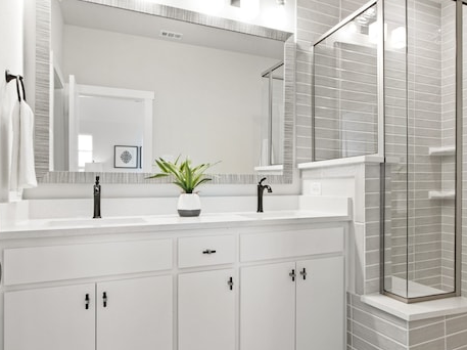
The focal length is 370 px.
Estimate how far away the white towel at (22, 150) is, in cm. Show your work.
Opposite edges: (19, 100), (22, 190)
Actual size ≈ 38.9 cm
Apparent size = √((22 - 19)² + (190 - 100)²) = 90 px
Distance = focal length × actual size / apparent size = 370 × 38.9 / 90 = 159.9 cm
